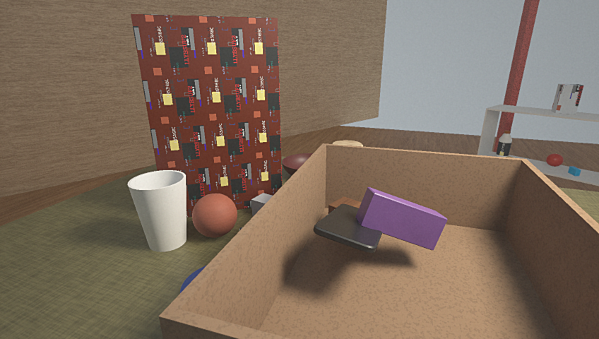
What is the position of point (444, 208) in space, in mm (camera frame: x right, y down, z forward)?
(231, 62, 509)

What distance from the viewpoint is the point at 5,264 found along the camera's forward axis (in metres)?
0.43

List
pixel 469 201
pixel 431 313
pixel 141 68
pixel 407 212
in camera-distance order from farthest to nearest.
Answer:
1. pixel 469 201
2. pixel 141 68
3. pixel 407 212
4. pixel 431 313

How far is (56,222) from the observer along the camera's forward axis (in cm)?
53.7

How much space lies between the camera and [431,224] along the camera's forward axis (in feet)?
1.27

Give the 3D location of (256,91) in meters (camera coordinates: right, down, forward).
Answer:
(-0.071, -0.127, 0.519)

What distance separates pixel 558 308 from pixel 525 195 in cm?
15.6

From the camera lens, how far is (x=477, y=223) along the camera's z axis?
50.1cm

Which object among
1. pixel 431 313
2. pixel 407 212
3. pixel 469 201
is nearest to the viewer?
pixel 431 313

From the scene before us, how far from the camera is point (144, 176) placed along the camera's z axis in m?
0.47

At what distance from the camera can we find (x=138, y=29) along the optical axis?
1.446 ft

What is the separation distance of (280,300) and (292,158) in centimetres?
44.4

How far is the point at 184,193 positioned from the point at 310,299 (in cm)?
22.8

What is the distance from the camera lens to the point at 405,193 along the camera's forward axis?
521 mm

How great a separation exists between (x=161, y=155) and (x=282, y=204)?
0.26 meters

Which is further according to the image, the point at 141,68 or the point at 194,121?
the point at 194,121

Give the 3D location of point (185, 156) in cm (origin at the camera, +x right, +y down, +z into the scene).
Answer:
(-18.4, -2.1, 51.6)

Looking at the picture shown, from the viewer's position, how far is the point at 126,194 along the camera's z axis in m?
0.64

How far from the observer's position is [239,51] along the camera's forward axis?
492 mm

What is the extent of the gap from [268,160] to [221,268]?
0.34m

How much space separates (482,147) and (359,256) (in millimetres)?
1595

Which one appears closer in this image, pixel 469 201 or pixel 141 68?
pixel 141 68
